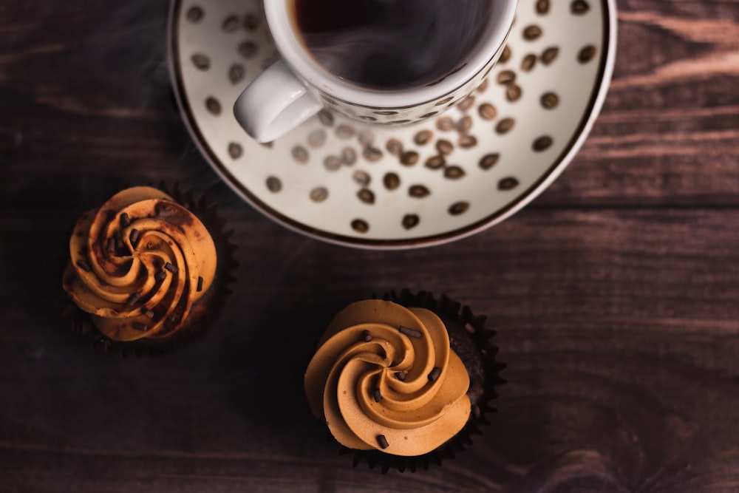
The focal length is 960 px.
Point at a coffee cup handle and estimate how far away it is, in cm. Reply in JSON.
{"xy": [274, 103], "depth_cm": 28.7}
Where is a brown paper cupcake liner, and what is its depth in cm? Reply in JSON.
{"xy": [476, 395], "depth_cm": 34.5}
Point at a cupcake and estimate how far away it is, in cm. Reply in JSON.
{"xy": [403, 379], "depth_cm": 32.5}
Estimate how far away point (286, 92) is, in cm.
28.9
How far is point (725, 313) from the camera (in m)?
0.363
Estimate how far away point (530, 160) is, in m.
0.336
